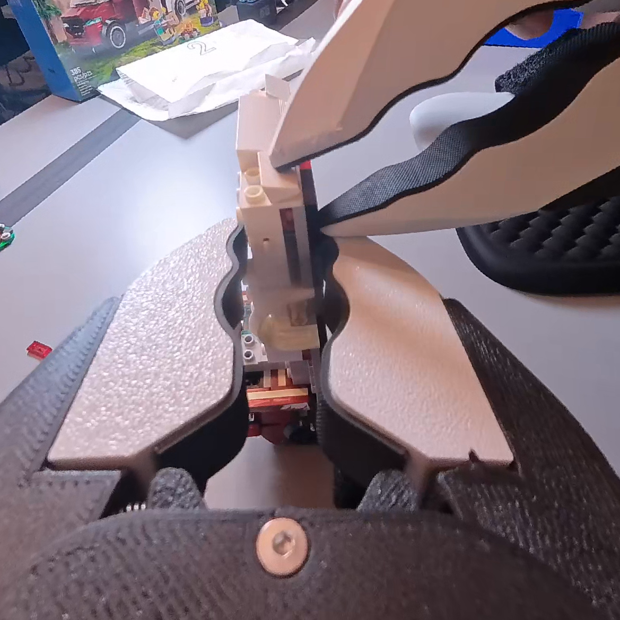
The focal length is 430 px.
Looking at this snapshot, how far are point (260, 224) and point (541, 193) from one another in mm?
70

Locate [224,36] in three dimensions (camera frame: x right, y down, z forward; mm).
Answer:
(-125, -402, 559)

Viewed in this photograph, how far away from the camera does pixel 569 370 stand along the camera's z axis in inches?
10.55

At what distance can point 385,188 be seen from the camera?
0.347ft

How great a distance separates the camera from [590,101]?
91mm

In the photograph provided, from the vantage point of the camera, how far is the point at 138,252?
0.352m

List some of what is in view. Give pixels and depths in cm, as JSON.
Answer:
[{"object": "white paper bag", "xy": [211, 70], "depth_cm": 50.3}, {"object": "lego model", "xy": [274, 241], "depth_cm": 11.2}, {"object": "grey table", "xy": [575, 378], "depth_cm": 26.5}]

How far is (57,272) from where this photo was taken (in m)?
0.342

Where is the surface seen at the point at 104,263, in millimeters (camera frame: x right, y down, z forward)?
(-174, -43, 345)

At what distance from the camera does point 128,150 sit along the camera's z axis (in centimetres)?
45.4

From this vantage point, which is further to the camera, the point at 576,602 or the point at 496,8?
the point at 496,8

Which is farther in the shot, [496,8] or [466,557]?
[496,8]

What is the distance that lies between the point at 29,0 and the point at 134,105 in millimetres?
159

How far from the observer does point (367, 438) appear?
0.235 ft

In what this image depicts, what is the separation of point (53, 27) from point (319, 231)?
0.581 m

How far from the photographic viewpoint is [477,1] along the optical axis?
7.5 centimetres

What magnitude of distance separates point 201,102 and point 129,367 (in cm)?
49.0
